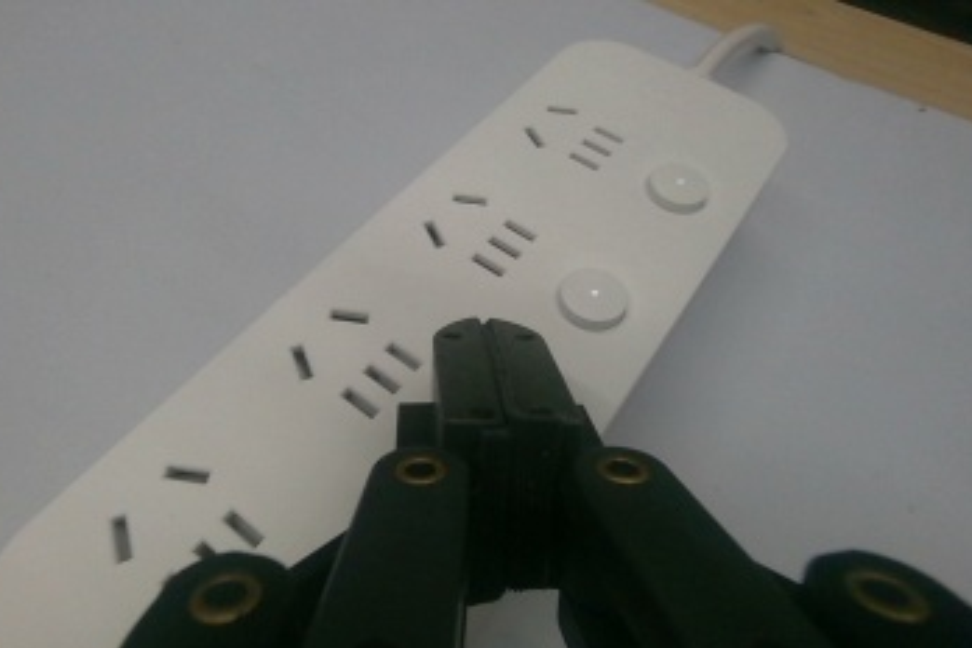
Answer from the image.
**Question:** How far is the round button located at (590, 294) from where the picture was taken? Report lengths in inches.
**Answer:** 5.0 inches

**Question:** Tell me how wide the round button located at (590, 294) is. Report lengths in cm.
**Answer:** 1.4 centimeters

